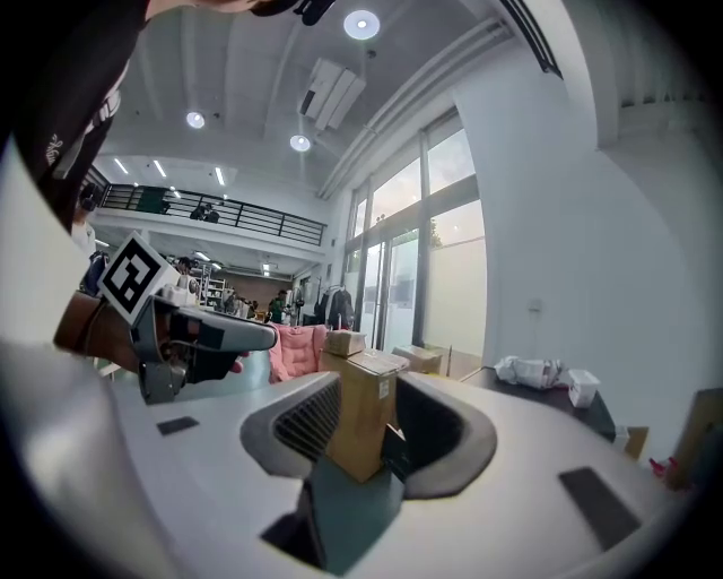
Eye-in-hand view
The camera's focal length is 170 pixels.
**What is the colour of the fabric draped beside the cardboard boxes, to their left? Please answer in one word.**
Pink

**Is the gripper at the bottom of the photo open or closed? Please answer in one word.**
Open

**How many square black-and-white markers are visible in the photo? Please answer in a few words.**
One marker

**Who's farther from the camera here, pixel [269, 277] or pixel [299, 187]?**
pixel [269, 277]

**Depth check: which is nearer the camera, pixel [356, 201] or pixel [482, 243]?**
pixel [482, 243]

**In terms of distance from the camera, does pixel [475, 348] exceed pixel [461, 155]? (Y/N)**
N

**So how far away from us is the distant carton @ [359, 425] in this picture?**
0.78 m

